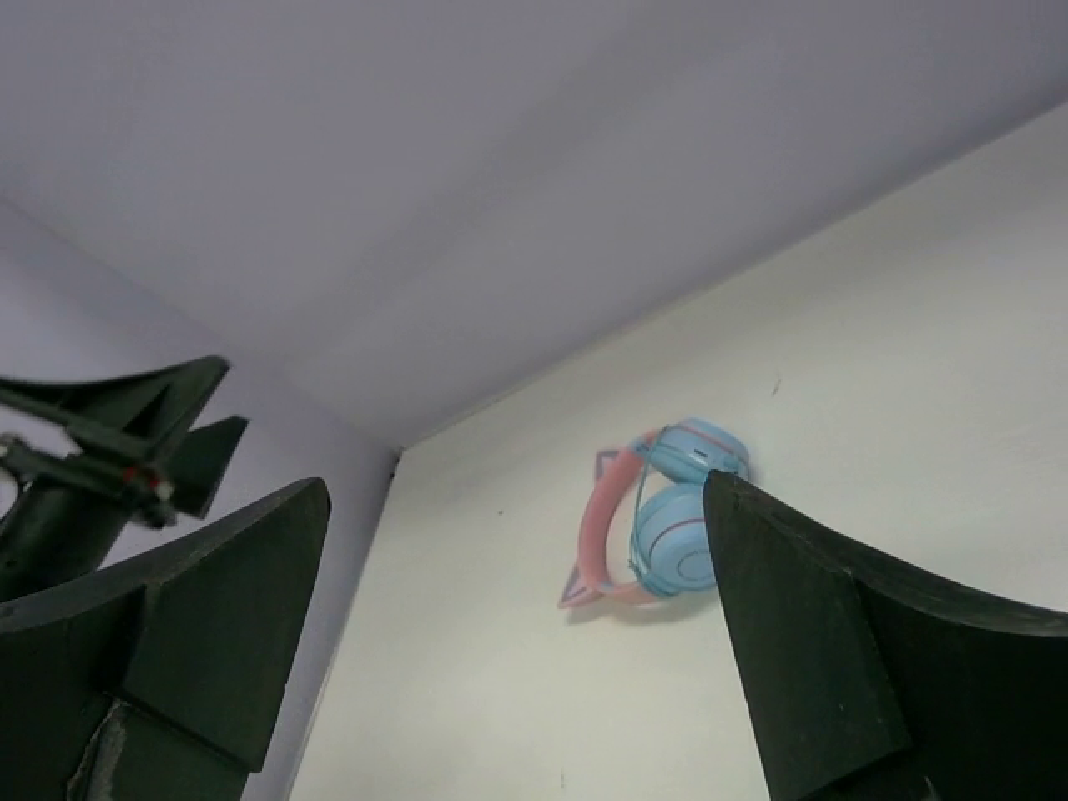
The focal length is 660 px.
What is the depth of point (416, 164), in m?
0.723
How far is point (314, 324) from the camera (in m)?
0.936
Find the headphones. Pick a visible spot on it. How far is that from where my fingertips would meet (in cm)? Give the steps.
Where the fingertips would meet: at (514, 490), depth ≈ 14.9 cm
Headphones: at (685, 451), depth ≈ 53.0 cm
Forward = object depth - fingertip depth = 53.0 - 14.9 = 38.1 cm
Right of the fingertips ≈ 12.4 cm
Down from the fingertips ≈ 1.8 cm
Straight-line distance = √(forward² + right² + down²) = √(38.1² + 12.4² + 1.8²) = 40.1 cm
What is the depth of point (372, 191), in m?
0.756
